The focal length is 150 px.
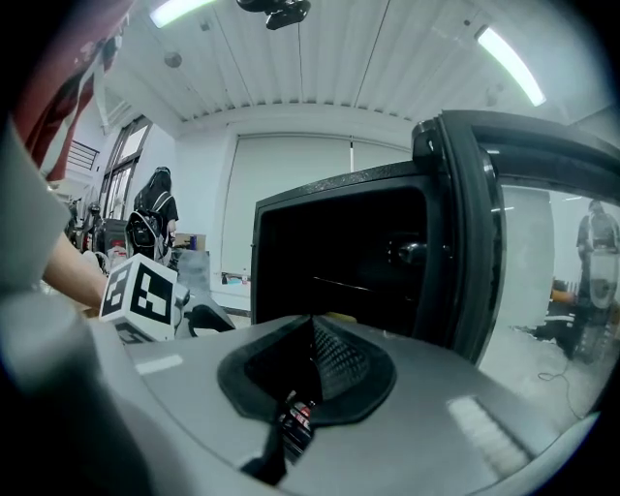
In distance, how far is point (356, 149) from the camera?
190.2 cm

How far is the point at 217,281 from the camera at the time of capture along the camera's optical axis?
5.551 ft

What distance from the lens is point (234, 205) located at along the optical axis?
6.061ft

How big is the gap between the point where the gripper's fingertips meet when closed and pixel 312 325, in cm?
1.2

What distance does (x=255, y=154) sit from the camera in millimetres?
1873

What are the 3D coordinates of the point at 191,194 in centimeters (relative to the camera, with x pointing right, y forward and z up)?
(-172.2, 167.4, 71.8)

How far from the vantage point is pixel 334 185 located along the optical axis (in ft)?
0.633

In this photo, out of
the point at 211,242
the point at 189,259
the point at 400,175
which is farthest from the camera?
the point at 211,242

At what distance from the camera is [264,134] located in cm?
188.5

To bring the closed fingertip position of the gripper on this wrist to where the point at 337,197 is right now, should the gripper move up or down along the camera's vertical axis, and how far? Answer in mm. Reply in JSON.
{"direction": "up", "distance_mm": 117}

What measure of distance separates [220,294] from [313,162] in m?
2.195

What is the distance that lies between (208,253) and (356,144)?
2552 millimetres

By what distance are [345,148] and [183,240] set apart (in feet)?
8.507

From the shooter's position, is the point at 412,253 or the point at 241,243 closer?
the point at 412,253

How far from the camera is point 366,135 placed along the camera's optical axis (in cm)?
183.8

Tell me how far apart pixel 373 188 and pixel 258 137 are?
2515 mm

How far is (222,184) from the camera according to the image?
5.734ft

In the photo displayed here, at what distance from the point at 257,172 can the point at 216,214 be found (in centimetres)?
80.0

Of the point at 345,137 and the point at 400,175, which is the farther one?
the point at 345,137

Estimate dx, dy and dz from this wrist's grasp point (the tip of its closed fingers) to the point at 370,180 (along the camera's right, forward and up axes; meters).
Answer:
(0.077, 0.053, 0.129)

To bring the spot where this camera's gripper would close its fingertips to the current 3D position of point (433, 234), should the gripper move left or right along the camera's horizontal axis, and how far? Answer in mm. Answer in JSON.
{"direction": "right", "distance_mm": 119}

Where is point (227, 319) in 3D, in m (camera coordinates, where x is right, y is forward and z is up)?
(-0.151, 0.222, -0.133)

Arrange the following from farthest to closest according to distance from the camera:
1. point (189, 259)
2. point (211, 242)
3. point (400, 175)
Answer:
point (211, 242) → point (189, 259) → point (400, 175)

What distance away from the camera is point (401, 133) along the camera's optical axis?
1.672 m

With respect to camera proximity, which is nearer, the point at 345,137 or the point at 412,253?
the point at 412,253

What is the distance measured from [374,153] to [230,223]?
2.339 meters

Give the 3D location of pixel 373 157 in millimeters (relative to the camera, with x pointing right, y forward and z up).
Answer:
(920, 1904, 1305)
